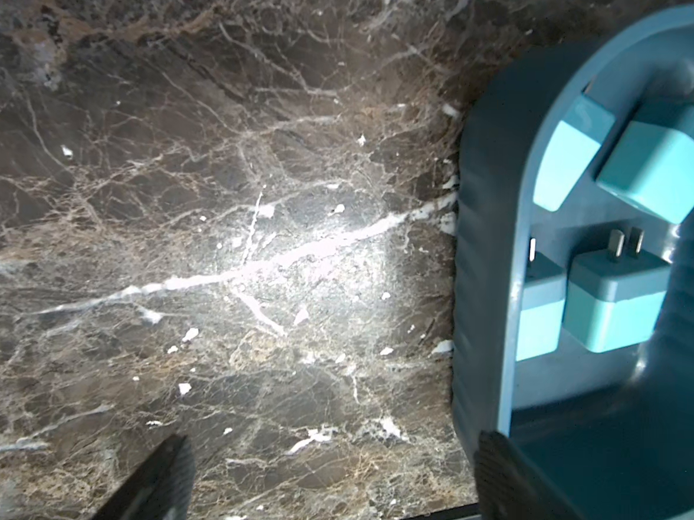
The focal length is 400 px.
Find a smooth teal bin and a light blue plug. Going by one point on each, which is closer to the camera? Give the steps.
Smooth teal bin: at (646, 426), depth ≈ 25.2 cm
Light blue plug: at (618, 284), depth ≈ 19.9 cm
Depths: 19.9 < 25.2
Closer to the camera: light blue plug
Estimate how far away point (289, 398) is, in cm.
21.8
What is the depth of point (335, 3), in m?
0.156
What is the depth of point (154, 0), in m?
0.143
